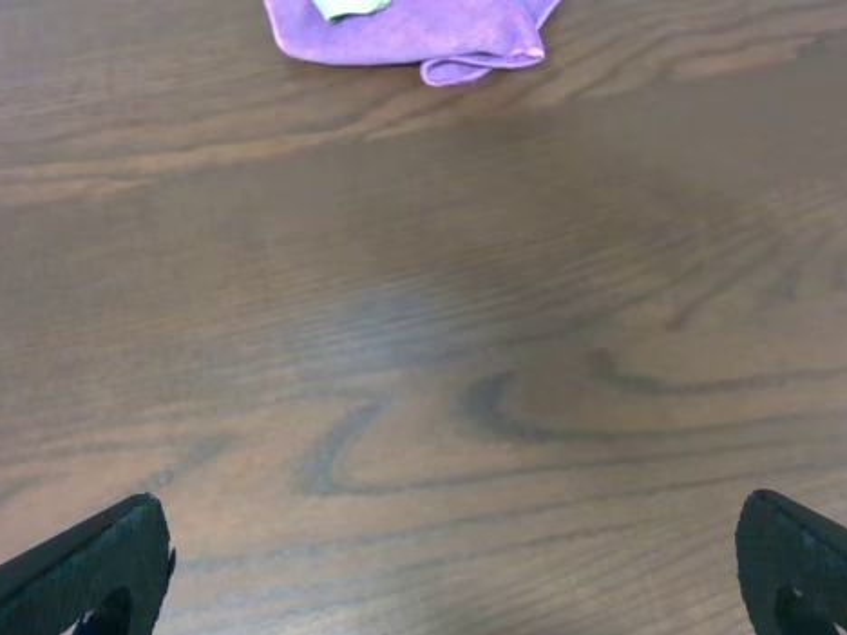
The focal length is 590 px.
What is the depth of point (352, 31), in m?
0.395
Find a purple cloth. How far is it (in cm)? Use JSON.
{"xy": [467, 37], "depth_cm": 38.2}
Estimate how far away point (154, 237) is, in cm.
36.5
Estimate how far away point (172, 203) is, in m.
0.375
